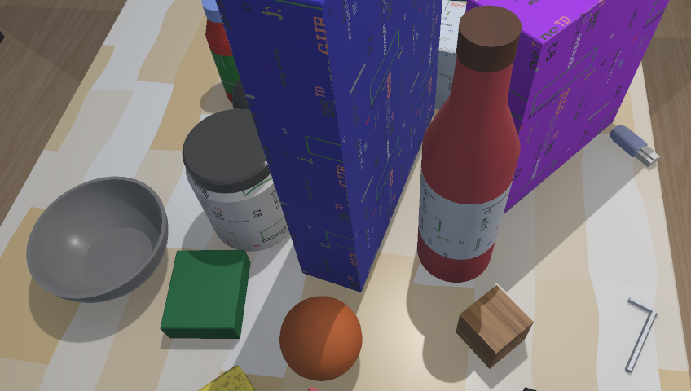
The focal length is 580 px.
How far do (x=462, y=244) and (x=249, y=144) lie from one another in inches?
6.63

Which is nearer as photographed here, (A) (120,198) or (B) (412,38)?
(B) (412,38)

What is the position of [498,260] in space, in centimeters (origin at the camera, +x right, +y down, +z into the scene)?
(12.3, 5.2, 46.7)

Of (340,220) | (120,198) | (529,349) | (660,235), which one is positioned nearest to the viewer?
(340,220)

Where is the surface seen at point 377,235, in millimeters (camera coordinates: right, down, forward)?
(26, 32, 461)

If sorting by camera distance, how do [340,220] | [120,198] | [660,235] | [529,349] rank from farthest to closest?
[120,198]
[660,235]
[529,349]
[340,220]

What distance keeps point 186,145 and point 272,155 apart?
0.116 metres

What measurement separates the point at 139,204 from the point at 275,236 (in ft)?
0.408

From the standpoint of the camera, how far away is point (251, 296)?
0.467m

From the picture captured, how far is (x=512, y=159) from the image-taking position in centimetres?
34.5

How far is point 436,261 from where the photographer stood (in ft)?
1.447

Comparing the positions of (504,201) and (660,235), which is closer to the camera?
(504,201)

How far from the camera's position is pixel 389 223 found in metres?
0.493

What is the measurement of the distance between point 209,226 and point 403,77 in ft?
0.725

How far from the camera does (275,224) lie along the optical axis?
0.463m

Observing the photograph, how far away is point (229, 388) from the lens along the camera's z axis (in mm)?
400

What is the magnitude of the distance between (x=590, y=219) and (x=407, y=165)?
6.19 inches

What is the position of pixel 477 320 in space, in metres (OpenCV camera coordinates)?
(0.092, 0.087, 0.404)

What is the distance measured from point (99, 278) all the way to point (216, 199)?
0.143 m

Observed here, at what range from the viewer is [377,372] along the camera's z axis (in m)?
0.425

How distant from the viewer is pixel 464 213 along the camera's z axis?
0.373m

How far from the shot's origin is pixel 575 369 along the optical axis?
1.363 ft

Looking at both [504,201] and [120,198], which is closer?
[504,201]
